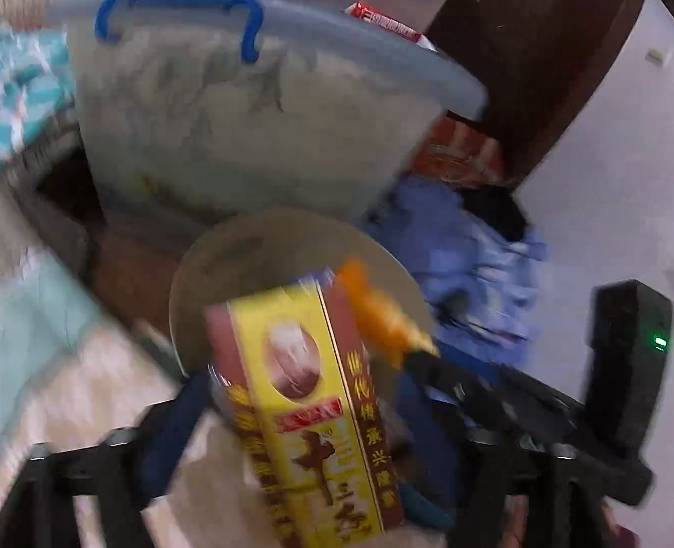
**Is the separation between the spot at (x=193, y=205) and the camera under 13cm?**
nope

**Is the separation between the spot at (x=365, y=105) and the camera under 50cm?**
yep

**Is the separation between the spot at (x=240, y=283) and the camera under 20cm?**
nope

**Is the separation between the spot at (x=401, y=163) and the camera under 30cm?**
yep

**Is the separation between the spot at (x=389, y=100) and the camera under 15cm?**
nope

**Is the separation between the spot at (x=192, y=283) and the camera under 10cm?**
nope

